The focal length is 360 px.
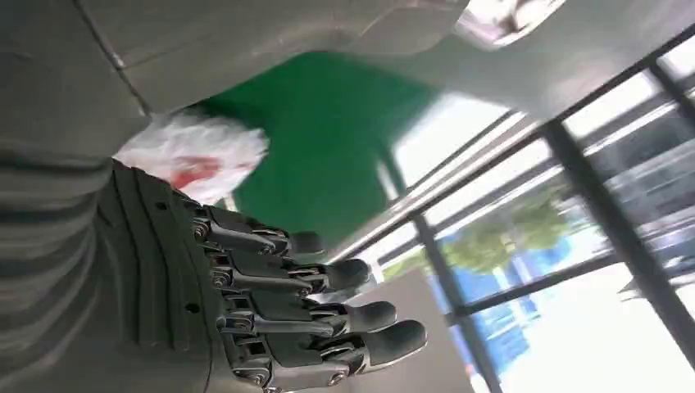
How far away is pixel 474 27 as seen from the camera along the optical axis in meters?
0.20

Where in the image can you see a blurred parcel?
[193, 160]

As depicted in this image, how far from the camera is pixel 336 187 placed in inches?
23.56
